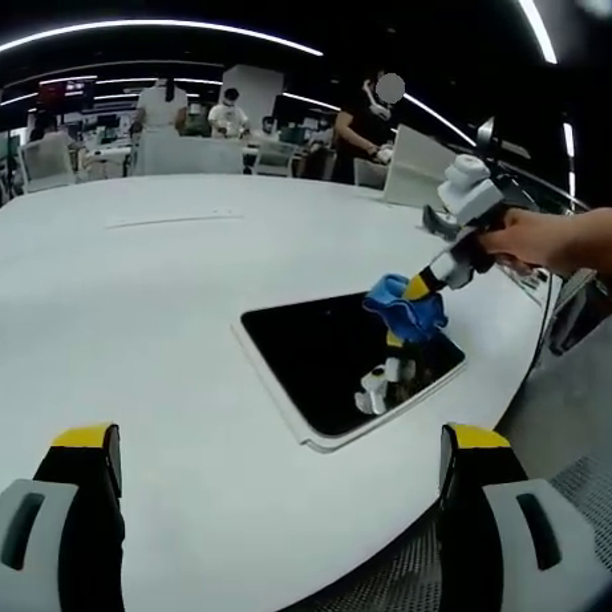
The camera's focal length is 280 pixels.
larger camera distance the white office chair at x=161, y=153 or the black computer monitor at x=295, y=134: The black computer monitor
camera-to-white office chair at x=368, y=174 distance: 146.0 cm
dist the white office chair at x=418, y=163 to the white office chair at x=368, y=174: 46.4 cm
